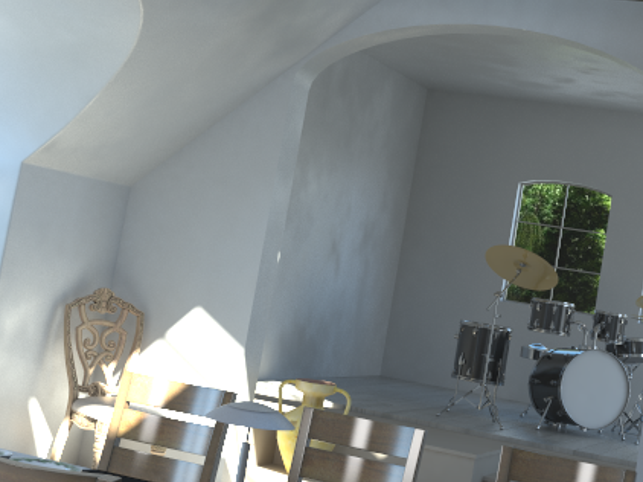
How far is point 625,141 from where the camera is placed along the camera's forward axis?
12943 millimetres

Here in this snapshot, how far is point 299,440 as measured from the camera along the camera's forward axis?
4.90 meters

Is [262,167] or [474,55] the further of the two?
[474,55]

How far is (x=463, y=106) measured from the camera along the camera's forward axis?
13645mm

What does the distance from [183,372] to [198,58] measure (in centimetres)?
207

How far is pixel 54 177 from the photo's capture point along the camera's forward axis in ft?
27.2

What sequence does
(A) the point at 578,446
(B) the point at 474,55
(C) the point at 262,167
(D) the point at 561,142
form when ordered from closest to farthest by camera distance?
1. (C) the point at 262,167
2. (A) the point at 578,446
3. (B) the point at 474,55
4. (D) the point at 561,142

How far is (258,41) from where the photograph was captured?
8.13 metres

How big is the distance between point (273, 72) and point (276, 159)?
0.55 m

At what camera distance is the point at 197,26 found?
7.59 meters

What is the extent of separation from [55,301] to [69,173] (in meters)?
0.78

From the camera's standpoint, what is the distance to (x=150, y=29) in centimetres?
736

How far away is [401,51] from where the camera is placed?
1172 centimetres

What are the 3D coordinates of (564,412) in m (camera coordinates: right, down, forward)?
(1.89, 1.34, 10.54)

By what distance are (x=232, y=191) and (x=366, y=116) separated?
3.91 metres

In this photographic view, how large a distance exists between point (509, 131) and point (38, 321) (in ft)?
20.8

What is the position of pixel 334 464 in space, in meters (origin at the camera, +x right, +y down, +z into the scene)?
(0.05, 0.78, 4.87)

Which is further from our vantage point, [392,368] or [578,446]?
[392,368]

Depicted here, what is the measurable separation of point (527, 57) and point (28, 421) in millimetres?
4921

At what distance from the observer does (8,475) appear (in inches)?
118

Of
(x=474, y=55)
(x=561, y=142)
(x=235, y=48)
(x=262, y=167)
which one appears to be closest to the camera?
(x=235, y=48)

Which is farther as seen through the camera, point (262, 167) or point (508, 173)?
point (508, 173)

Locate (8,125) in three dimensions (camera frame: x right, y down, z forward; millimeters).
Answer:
(-1796, -674, 8040)
